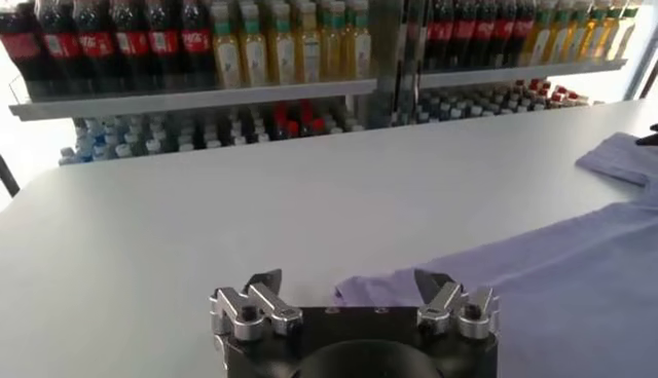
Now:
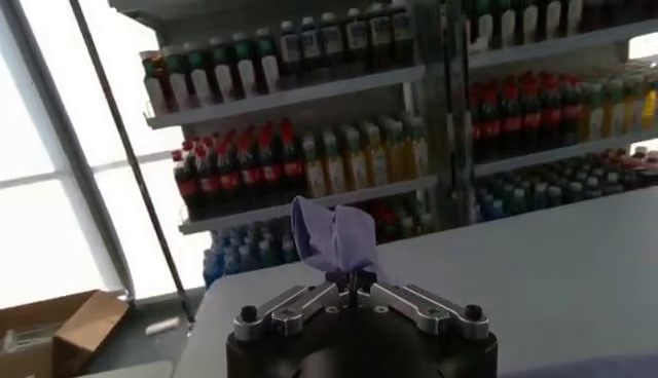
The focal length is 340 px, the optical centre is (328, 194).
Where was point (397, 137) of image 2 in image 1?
[336, 21]
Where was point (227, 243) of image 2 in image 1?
[100, 142]
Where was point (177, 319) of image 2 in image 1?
hidden
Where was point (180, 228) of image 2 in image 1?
[14, 110]
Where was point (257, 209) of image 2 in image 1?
[142, 93]
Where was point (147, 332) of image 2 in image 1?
out of view
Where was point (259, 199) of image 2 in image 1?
[145, 81]
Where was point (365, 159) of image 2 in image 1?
[294, 44]
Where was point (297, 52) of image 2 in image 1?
out of view
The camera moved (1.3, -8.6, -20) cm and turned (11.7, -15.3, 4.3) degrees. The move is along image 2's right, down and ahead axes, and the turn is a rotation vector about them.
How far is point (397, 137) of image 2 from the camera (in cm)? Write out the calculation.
Match in image 1: (336, 21)
Lens distortion: small
Without the rotation = (336, 21) rotated by (-11.7, 15.3, -4.3) degrees = (415, 93)
Parallax in y = 93 - 137 = -44 px
Pixels from centre = 93 - 194 = -101 px
Depth = (focal length * move down - pixels from centre * move ahead) / parallax = (340 * (-8.6) - (-101) * (-20)) / (-44) = (-2924 - 2020) / (-44) = -4944 / (-44) = 112.4 cm
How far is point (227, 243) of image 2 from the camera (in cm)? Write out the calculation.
Match in image 1: (100, 142)
Lens distortion: small
Without the rotation = (100, 142) rotated by (-11.7, 15.3, -4.3) degrees = (214, 226)
Parallax in y = 226 - 243 = -17 px
Pixels from centre = 226 - 194 = 32 px
Depth = (focal length * move down - pixels from centre * move ahead) / parallax = (340 * (-8.6) - 32 * (-20)) / (-17) = (-2924 - (-640)) / (-17) = -2284 / (-17) = 134.4 cm
